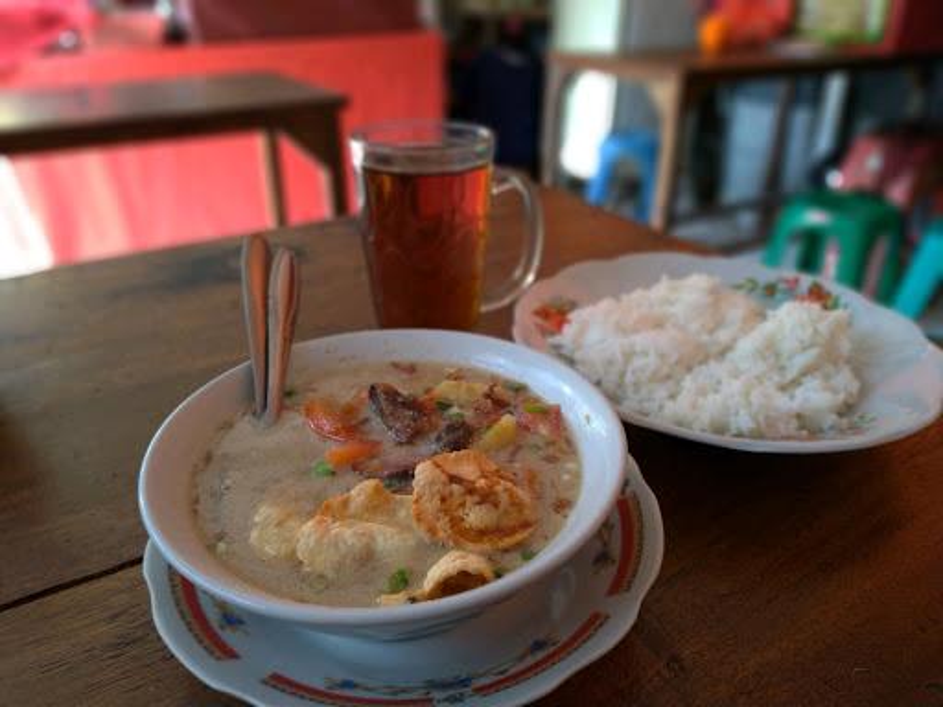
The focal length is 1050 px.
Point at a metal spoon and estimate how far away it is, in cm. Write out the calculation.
Position in the image: (256, 313)
Edge pixels: (255, 236), (258, 417)
Size in the image = sqrt((258 - 255)**2 + (417 - 236)**2) = 181 px
Real size ~ 7.8 cm
Distance = focal length * real size / size in the image = 1050 * 7.8 / 181 = 45.2 cm
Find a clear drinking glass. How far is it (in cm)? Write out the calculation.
Position in the image: (435, 221)
Edge pixels: (415, 122), (457, 328)
Size in the image = sqrt((457 - 415)**2 + (328 - 122)**2) = 210 px
Real size ~ 10.6 cm
Distance = focal length * real size / size in the image = 1050 * 10.6 / 210 = 53.0 cm
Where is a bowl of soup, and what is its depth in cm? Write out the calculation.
Position in the image: (385, 481)
Edge pixels: (142, 514), (625, 452)
Size in the image = sqrt((625 - 142)**2 + (514 - 452)**2) = 487 px
Real size ~ 16.9 cm
Distance = focal length * real size / size in the image = 1050 * 16.9 / 487 = 36.4 cm
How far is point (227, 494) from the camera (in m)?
0.37
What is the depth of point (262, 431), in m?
0.40
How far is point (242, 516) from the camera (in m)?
0.36
